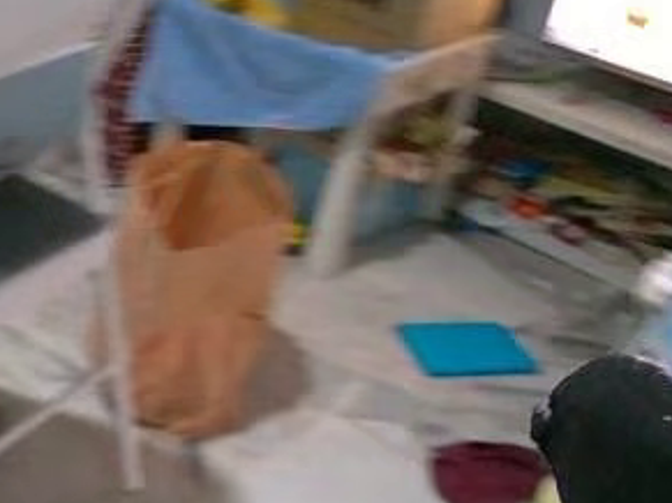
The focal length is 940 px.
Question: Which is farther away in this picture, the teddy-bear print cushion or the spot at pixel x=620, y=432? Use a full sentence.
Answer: I can't tell, because I don't see any teddy-bear print cushion.

Question: Tell me if the orange-brown paper bag is beyond 3000 millimeters from the camera.
Answer: no

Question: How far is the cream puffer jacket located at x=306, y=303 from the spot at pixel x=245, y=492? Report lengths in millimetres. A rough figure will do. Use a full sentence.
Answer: This photo doesn't show any cream puffer jacket.

Question: Tell me how far it is between the spot at pixel x=102, y=282 and the spot at pixel x=75, y=183. Report lengths in millimetres. A rough figure will do. Use a full sentence.
Answer: The estimated distance from the spot at pixel x=75, y=183 to the spot at pixel x=102, y=282 is 125 millimeters.

